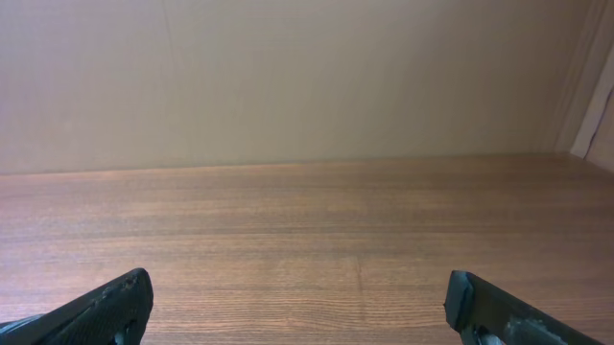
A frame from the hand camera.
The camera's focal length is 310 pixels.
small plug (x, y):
Not visible
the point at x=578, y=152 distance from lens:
60.2 centimetres
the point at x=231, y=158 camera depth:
63.5 centimetres
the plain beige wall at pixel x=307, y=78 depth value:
56.7 centimetres
